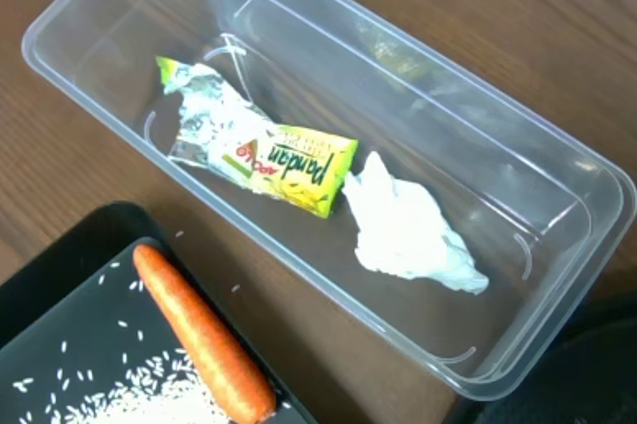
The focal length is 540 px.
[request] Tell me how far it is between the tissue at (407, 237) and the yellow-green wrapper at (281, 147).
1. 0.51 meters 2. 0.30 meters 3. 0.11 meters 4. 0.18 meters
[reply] 3
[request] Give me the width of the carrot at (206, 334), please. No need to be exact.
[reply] 0.03 meters
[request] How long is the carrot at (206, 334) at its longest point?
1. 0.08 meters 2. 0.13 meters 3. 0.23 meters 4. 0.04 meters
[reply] 2
